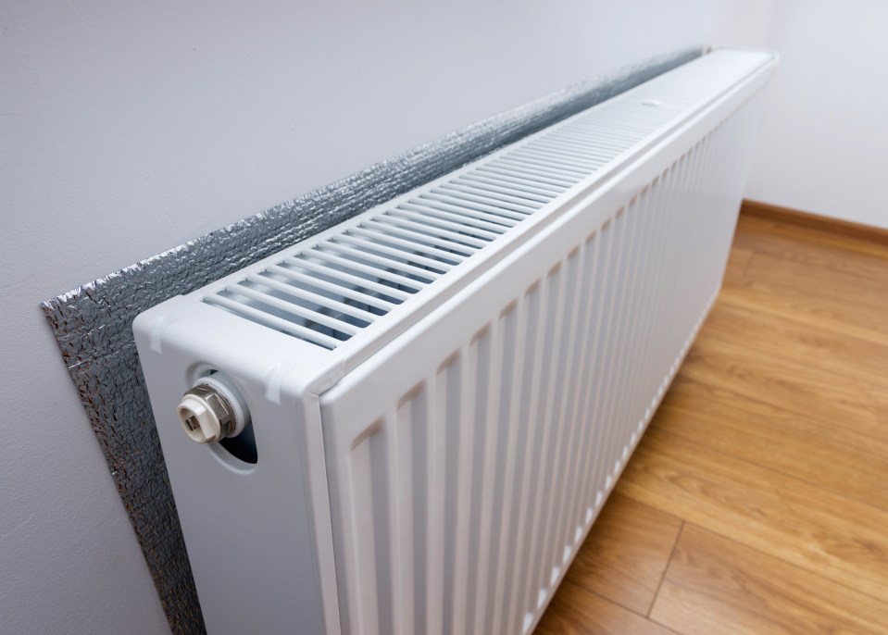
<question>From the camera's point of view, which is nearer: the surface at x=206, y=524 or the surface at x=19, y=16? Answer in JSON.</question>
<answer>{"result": "surface at x=19, y=16"}</answer>
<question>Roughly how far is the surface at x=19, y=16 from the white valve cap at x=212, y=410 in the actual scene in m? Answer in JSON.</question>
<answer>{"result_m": 0.28}</answer>
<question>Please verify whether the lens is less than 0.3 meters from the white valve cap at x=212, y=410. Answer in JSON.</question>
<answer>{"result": false}</answer>
